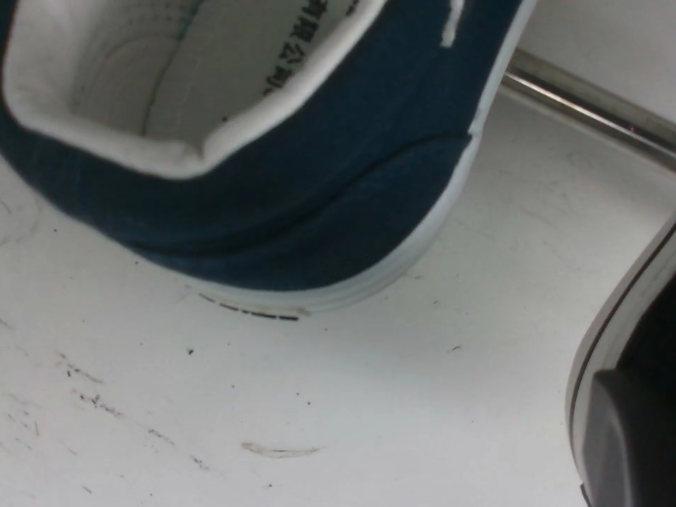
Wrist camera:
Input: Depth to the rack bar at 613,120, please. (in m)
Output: About 0.146 metres
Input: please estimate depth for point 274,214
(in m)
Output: About 0.081 metres
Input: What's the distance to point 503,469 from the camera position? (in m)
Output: About 0.198 metres
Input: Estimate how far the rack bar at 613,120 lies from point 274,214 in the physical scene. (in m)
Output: About 0.101 metres
